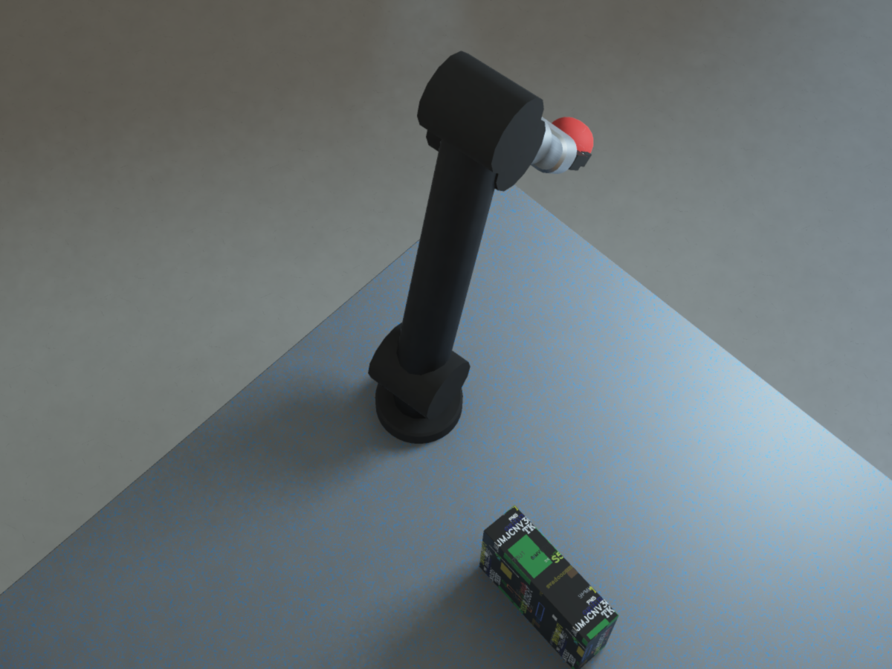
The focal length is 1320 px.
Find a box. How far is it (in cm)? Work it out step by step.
Position in the image: (546, 589)
Endpoints: (489, 525), (602, 649)
Size in the image = √((602 - 489)² + (649 - 525)²) = 168 px
True size ≈ 24.2 cm
Distance = focal length · true size / size in the image = 1320 · 24.2 / 168 = 190.1 cm
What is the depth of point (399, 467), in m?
2.10
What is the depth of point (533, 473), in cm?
210.1
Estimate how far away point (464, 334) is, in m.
2.22
